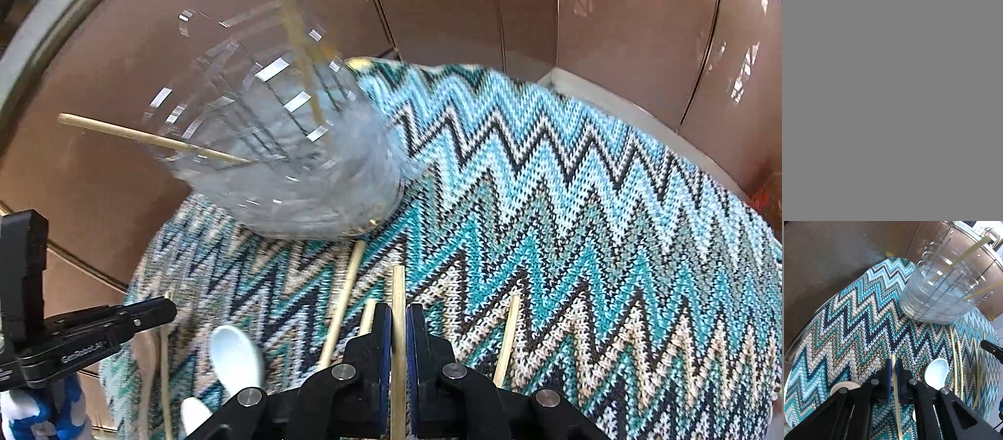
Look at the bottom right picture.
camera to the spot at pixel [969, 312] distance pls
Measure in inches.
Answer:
Its depth is about 11.1 in.
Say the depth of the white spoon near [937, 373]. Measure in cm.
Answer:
Close to 15.2 cm.
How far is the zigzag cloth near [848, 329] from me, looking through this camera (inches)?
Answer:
Depth: 6.2 in.
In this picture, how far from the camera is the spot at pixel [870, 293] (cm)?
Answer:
Approximately 19.6 cm.
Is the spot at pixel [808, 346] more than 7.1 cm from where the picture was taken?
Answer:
Yes.
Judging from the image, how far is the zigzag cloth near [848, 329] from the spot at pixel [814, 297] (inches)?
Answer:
Around 4.4 in.
